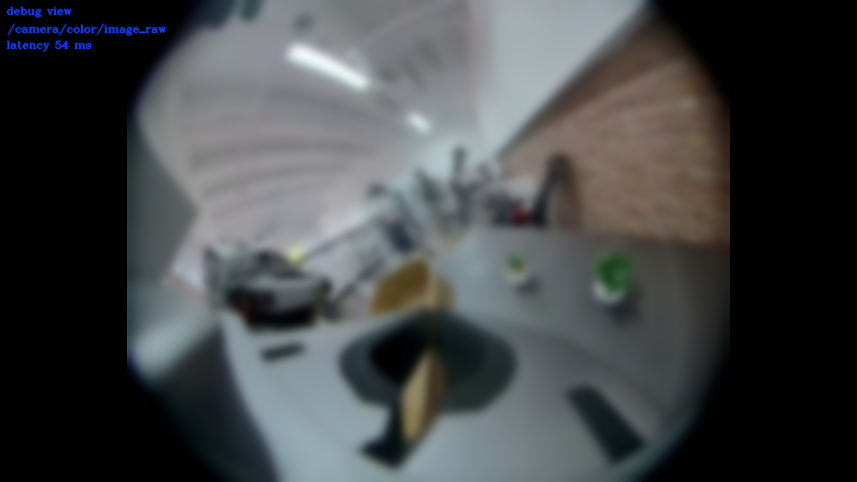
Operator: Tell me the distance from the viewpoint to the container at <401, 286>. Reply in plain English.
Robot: The depth is 0.6 feet.
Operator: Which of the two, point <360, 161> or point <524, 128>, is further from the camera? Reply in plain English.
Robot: point <360, 161>
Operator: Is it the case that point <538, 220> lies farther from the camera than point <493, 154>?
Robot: No
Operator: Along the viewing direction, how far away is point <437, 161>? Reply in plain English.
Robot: The camera is 14.7 feet from point <437, 161>.
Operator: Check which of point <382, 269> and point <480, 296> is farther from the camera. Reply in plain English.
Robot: The farther one is point <382, 269>.
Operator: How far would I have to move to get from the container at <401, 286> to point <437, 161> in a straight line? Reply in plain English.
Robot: ~16.6 feet
